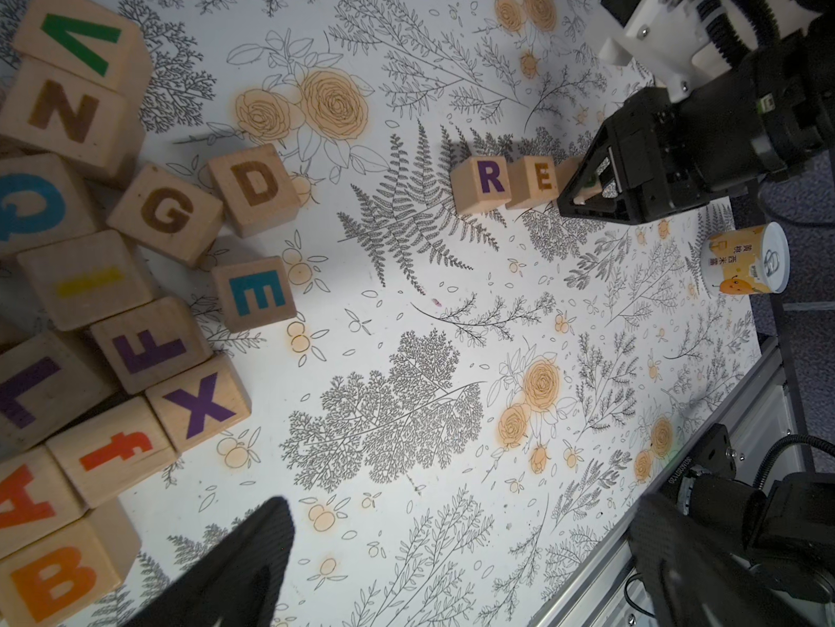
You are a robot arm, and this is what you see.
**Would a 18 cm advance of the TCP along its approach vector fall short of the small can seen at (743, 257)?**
Yes

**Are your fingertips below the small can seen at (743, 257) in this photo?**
Yes

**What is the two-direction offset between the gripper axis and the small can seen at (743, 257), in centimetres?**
31.7 cm right, 4.1 cm down

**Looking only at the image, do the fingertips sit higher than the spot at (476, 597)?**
Yes

